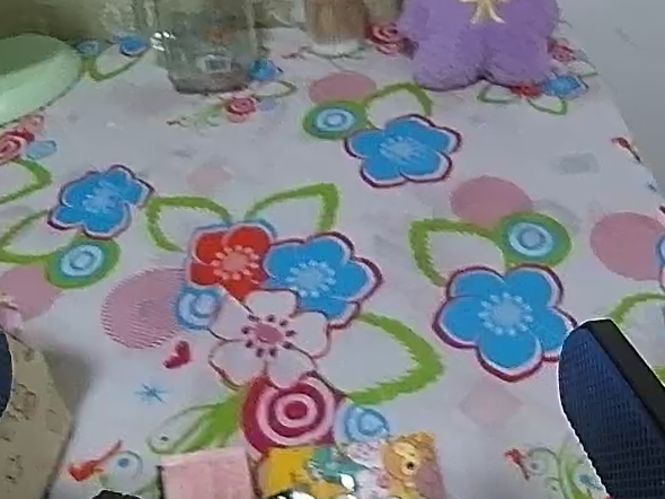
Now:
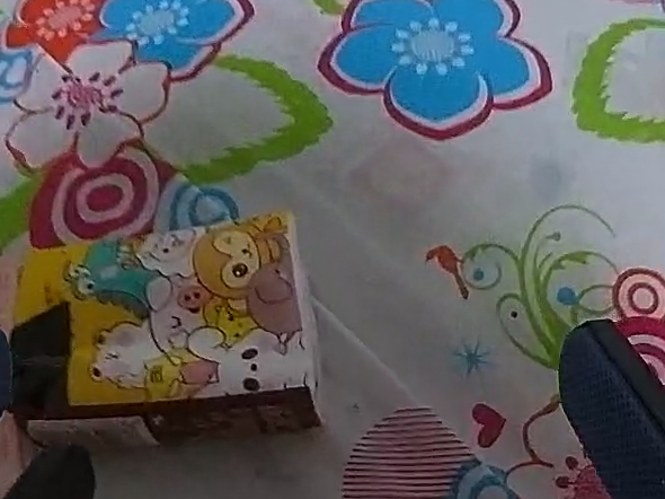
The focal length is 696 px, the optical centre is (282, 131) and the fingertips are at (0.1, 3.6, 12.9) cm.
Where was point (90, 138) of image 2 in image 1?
[278, 367]
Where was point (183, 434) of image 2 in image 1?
out of view
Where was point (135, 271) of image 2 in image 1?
[348, 465]
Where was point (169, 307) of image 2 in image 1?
[370, 485]
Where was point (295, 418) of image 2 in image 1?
out of view
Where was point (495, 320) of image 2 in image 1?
[543, 491]
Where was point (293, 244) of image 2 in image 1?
[437, 450]
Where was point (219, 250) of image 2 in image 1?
[396, 453]
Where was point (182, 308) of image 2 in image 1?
[378, 486]
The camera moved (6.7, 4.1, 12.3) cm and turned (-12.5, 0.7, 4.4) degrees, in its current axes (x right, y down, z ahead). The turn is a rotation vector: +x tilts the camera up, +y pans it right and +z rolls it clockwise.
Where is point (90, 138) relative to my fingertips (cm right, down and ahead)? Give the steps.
Same point in image 1: (278, 367)
Lens distortion: small
With the camera's turn undone = (278, 367) rotated by (12.5, -0.7, -4.4) degrees = (281, 207)
Disparity in x = 281 - 90 = 191 px
Pixels from centre = 281 - 282 = -1 px
Depth = (focal length * move right - pixels from centre * move ahead) / disparity = (696 * 6.7 - (-1) * 12.3) / 191 = (4663.2 - (-12.3)) / 191 = 4675.5 / 191 = 24.5 cm
Right of the camera: about -6.9 cm
Down from the camera: about 0.3 cm
From the fingertips = (right, down, depth) - fingertips = (-6.9, 0.3, 24.5) - (0.1, 3.6, 12.9) = (-7.0, -3.3, 11.6) cm
Between the fingers? no
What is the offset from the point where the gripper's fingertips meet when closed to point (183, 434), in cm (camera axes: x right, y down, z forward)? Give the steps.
Same point in image 1: out of view, so can't triangulate
Estimated depth: about 14.9 cm
Right of the camera: about -2.3 cm
Down from the camera: about 7.0 cm
From the fingertips = (right, down, depth) - fingertips = (-2.3, 7.0, 14.9) - (0.1, 3.6, 12.9) = (-2.4, 3.4, 2.0) cm
Between the fingers? no
